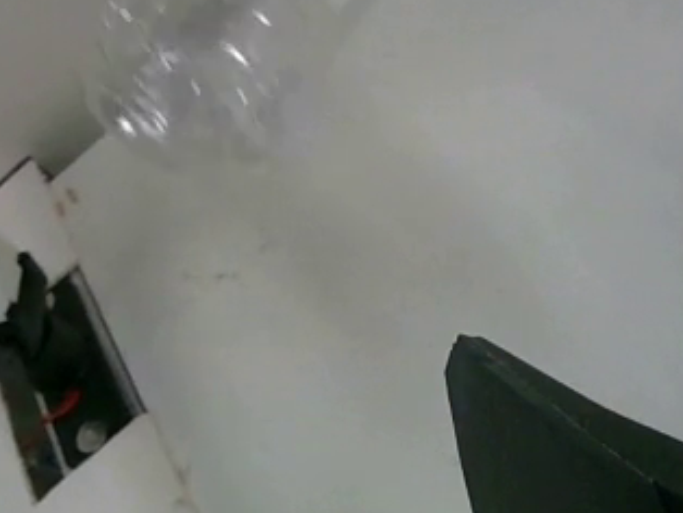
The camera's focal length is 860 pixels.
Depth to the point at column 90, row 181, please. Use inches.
~34.8 in

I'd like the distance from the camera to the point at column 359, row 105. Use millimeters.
~774 mm

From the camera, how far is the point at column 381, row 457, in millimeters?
~600 mm

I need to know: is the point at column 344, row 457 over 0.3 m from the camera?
yes

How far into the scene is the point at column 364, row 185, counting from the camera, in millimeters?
~726 mm

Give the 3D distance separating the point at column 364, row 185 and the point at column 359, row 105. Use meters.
~0.089 m

